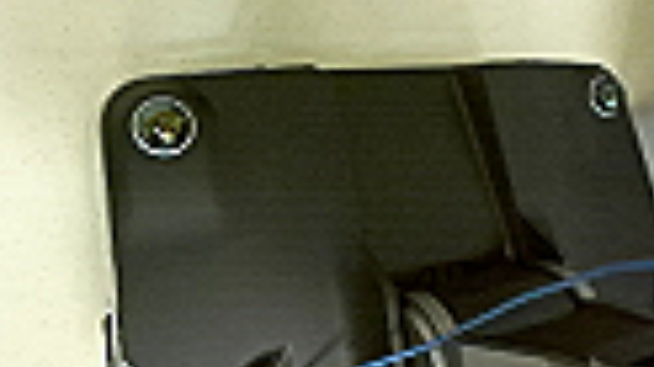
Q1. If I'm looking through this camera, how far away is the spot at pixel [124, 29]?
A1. 28 in

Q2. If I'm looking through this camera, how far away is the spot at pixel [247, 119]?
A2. 19 in

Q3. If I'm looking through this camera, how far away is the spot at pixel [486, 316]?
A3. 15 in

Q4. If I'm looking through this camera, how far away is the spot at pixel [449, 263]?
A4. 20 in

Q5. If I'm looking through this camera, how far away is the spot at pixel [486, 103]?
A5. 22 in

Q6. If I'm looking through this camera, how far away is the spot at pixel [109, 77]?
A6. 28 in

